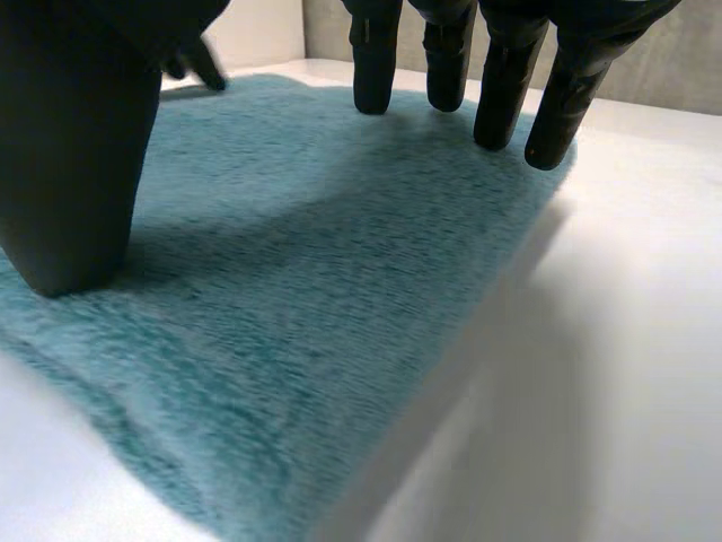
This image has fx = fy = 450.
Let me know whether point (637, 186) is farther from the camera than 23 inches.
=> No
Estimate the distance from the camera to point (625, 166). In inches, please. No need to be exact.
=> 14
Compute the depth of point (646, 128) in camera coordinates. In inches, please. No need to be exact.
=> 17
point (608, 147) further from lens than point (569, 190)
=> Yes
What's the depth to point (721, 132), in inches? No need to be exact.
=> 17
distance camera point (676, 200)
In inches, please. No need to be exact.
=> 11
